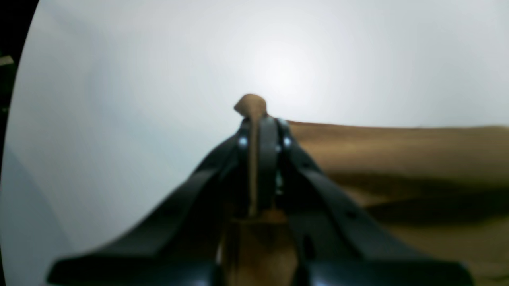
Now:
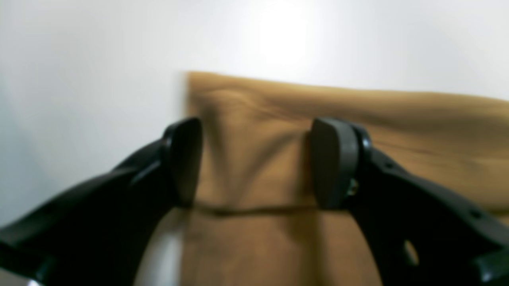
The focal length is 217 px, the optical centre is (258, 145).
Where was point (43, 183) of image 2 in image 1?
out of view
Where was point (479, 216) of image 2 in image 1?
on the gripper
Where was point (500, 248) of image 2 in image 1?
on the gripper
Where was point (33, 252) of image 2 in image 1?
on the gripper
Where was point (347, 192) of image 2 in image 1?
on the gripper
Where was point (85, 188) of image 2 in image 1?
on the gripper
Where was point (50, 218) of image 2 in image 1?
on the gripper
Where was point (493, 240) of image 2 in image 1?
on the gripper
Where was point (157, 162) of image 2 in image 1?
on the gripper
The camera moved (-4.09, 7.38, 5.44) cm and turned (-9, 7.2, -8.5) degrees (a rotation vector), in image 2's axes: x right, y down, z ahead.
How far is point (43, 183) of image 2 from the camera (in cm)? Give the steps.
In image 1: out of view, so can't triangulate
Estimated depth ~ 12.2 cm
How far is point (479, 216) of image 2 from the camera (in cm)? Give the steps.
In image 1: it moves with the camera, so can't triangulate
Estimated depth ~ 5.2 cm
